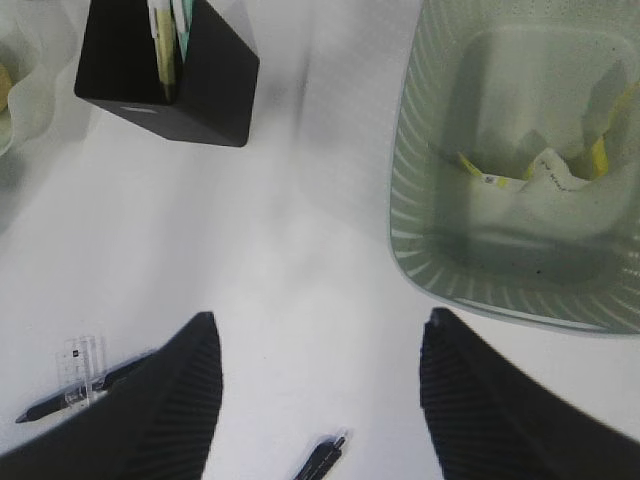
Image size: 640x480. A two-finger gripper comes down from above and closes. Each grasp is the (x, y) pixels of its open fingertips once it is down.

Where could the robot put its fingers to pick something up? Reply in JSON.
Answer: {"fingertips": [[542, 143], [549, 200]]}

